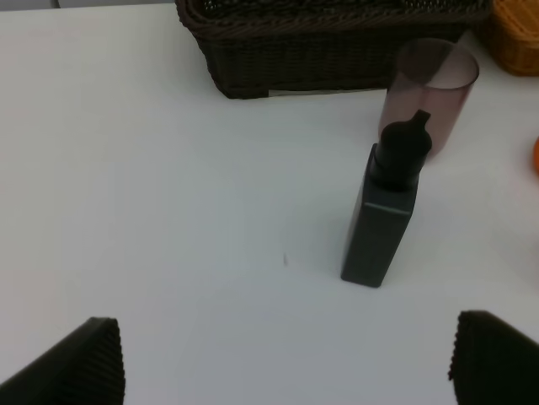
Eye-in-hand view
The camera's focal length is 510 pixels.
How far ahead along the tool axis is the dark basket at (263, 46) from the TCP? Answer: ~15.2 inches
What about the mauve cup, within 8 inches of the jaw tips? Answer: no
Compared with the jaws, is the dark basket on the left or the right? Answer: left
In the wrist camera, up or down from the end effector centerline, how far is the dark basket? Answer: up by 1.0 inches
